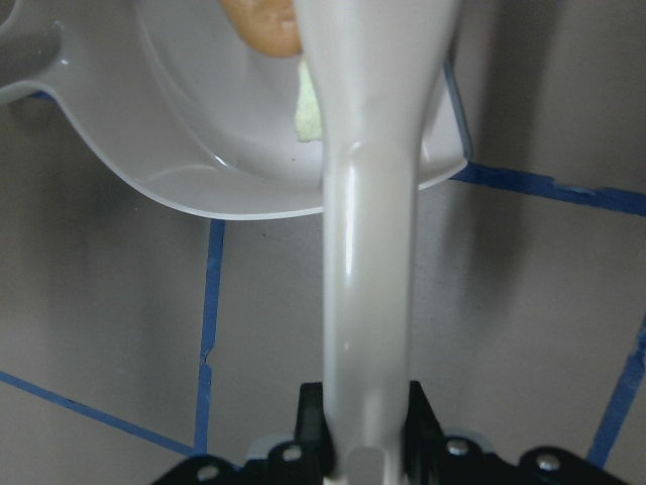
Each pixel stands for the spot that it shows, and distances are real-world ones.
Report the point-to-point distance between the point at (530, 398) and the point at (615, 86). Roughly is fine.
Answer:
approximately 168 millimetres
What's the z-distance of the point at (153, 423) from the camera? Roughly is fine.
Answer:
approximately 367 millimetres
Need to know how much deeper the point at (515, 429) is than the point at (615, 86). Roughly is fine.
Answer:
approximately 69 millimetres
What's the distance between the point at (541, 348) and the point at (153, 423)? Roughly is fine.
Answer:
approximately 288 millimetres
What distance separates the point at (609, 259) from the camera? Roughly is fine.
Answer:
approximately 229 millimetres
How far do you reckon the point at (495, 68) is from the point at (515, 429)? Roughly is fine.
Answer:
approximately 202 millimetres
